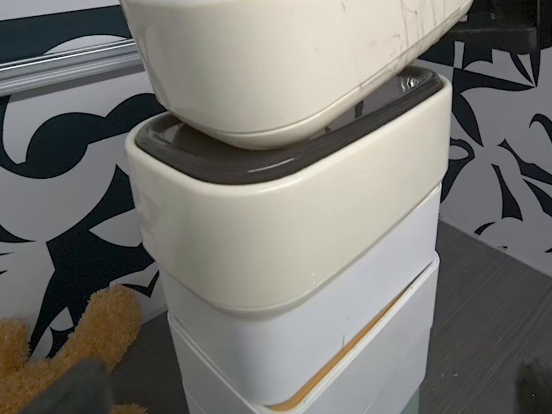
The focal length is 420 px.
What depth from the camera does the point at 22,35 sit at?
1.669 feet

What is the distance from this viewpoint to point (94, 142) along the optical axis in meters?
0.617

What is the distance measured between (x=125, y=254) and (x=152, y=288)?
89 mm

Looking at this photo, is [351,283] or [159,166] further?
[351,283]

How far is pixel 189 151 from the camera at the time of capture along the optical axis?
191 mm

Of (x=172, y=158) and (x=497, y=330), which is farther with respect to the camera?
(x=497, y=330)

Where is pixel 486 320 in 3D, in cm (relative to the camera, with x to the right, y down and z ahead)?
(33.8, 16.5, 68.1)

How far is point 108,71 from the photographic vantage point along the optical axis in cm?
57.1

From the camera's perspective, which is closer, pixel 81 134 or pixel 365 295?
pixel 365 295

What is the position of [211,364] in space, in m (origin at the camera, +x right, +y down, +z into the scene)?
(-0.037, 0.084, 0.264)

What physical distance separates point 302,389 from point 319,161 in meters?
0.131

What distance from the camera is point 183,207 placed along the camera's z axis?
7.09 inches

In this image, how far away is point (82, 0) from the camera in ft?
1.741

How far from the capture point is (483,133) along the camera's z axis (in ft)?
2.676

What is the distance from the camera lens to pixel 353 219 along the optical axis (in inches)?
8.06

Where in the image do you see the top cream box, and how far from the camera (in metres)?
[307, 31], 0.154 metres

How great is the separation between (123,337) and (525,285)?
0.645 metres

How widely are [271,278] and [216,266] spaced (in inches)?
0.95
